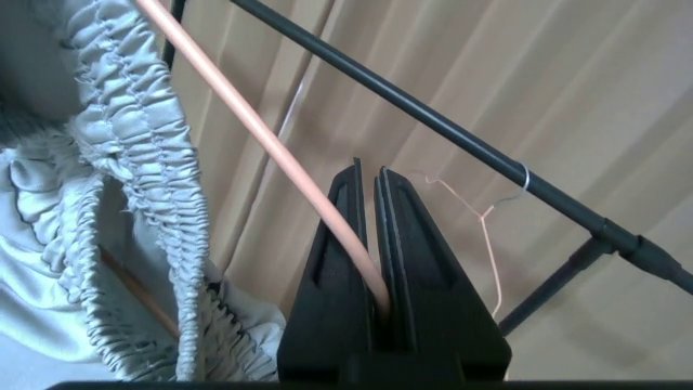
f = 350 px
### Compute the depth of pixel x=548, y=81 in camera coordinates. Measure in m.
Its depth is about 0.587 meters.

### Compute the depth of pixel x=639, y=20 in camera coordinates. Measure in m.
Its depth is about 0.512 meters.

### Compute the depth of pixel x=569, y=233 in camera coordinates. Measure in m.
Its depth is about 0.728 meters.

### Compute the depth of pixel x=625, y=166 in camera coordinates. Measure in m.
Its depth is about 0.620 meters.

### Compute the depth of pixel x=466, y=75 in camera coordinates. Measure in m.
Its depth is about 0.629 meters.

